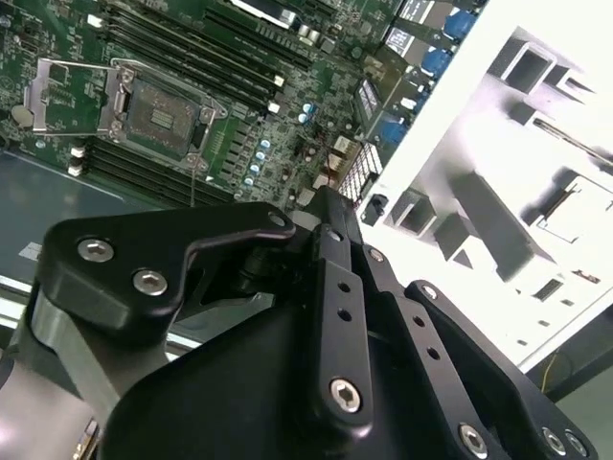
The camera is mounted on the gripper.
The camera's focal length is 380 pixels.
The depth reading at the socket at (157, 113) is 0.333 metres.
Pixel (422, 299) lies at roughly 0.112 metres from the camera.
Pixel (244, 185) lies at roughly 0.369 metres from the camera.
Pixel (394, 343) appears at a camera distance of 0.089 metres.
